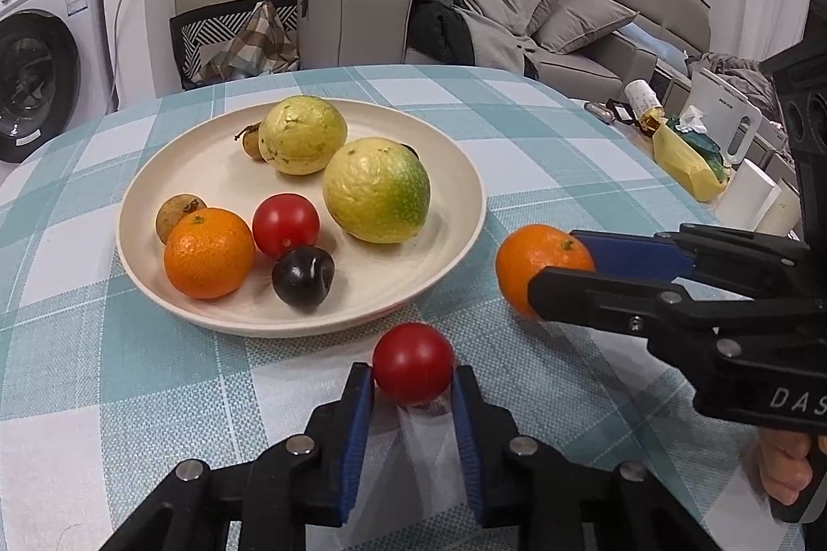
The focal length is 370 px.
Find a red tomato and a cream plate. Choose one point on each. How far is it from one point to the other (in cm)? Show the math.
Red tomato: at (413, 363), depth ≈ 11.2 cm
Cream plate: at (194, 180), depth ≈ 19.4 cm
Gap in the image plane ≈ 16.0 cm
Depth gap = 19.4 - 11.2 = 8.2 cm
Total distance = √(gap in the image plane² + depth gap²) = √(16.0² + 8.2²) = 18.0 cm
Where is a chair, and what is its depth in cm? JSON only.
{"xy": [227, 33], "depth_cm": 107.4}
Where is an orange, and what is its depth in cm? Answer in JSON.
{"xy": [533, 264], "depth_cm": 12.7}
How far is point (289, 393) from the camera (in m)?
0.128
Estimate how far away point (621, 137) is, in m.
0.363
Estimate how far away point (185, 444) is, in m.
0.107
